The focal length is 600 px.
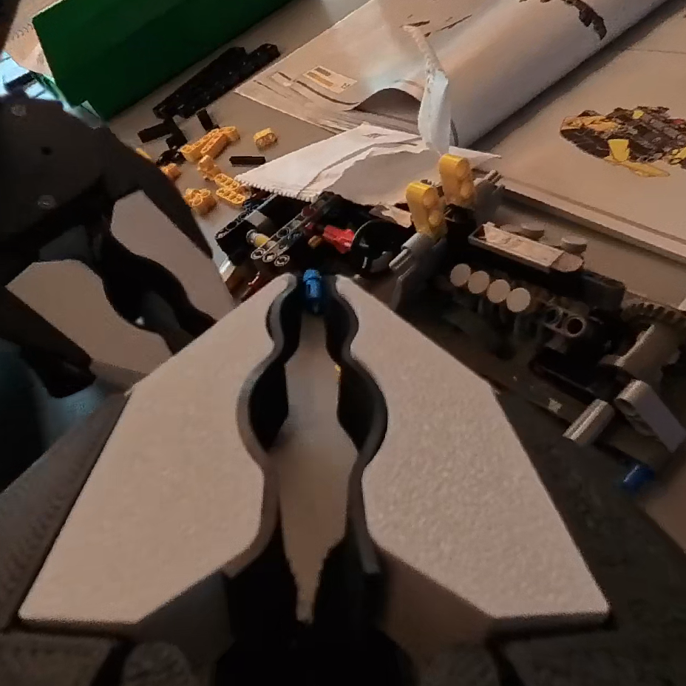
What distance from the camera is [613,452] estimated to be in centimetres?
18.3

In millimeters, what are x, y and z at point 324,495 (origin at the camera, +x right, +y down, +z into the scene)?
(-7, 53, 208)

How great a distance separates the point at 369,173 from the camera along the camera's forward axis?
26.1 centimetres

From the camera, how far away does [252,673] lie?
0.174m

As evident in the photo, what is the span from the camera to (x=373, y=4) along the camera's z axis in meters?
0.513

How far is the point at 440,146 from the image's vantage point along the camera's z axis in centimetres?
24.2

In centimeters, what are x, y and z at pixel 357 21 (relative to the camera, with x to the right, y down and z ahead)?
(1.0, -27.2, 50.4)

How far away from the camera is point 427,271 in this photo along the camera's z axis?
0.222 m

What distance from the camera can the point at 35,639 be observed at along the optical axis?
61 mm

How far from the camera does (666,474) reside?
17.5 centimetres

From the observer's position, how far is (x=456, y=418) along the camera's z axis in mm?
92
